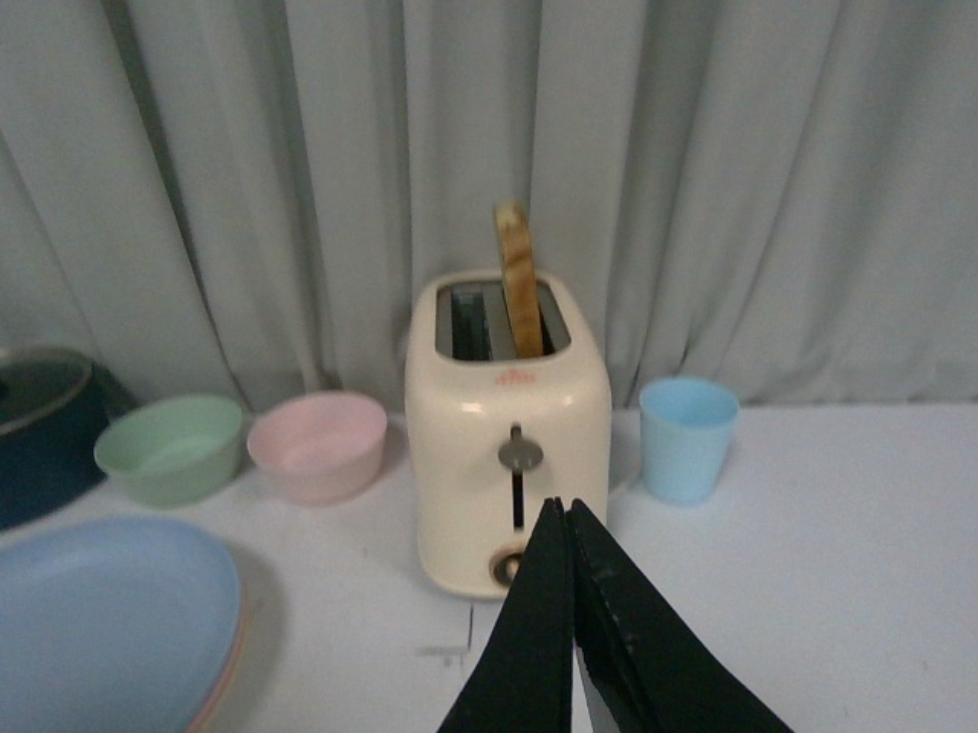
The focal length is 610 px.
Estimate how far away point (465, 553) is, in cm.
37.8
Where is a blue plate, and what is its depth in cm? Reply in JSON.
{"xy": [119, 610], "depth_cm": 40.5}
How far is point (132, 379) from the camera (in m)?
0.579
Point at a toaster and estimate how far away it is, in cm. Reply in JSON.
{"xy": [508, 431], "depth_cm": 34.1}
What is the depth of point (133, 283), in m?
0.521
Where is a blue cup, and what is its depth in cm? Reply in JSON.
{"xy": [688, 411], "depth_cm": 50.7}
